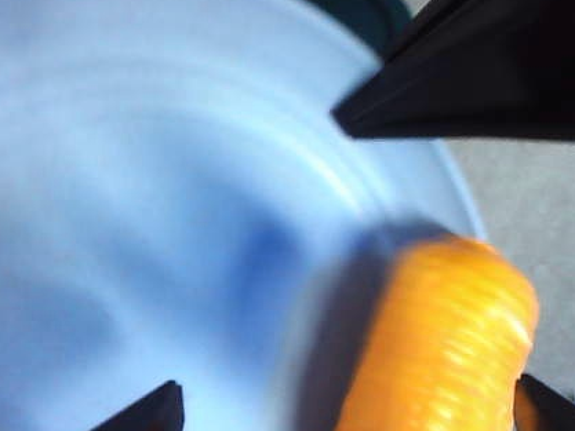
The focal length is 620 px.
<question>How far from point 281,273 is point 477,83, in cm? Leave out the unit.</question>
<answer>8.6</answer>
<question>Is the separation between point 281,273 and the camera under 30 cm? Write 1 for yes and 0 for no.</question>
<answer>1</answer>
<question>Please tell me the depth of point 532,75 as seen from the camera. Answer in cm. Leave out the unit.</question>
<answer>17.0</answer>
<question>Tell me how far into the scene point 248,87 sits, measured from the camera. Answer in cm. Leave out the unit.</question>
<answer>20.1</answer>
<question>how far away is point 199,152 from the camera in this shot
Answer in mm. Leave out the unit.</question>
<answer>199</answer>
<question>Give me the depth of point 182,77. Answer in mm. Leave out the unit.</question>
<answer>194</answer>
